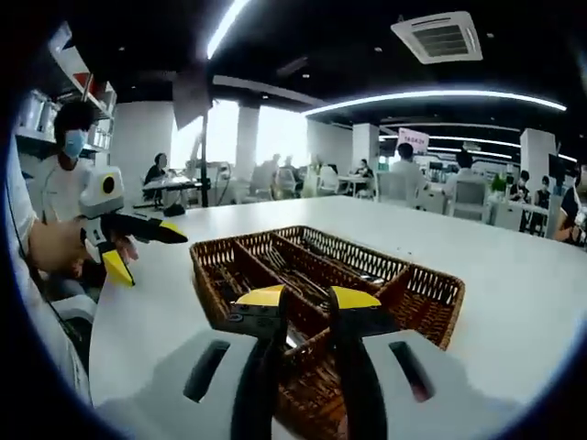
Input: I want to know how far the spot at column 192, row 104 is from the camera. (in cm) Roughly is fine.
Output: About 75 centimetres from the camera.
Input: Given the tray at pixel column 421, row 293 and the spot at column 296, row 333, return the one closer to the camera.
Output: That's the spot at column 296, row 333.
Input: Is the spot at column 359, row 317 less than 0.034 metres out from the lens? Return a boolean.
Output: false
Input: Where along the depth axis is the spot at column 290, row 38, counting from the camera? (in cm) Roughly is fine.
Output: Somewhere near 196 centimetres.
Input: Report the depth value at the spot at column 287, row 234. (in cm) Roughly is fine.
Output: That's 41 centimetres.
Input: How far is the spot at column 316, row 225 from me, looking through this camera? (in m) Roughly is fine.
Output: I'd estimate 0.63 metres.
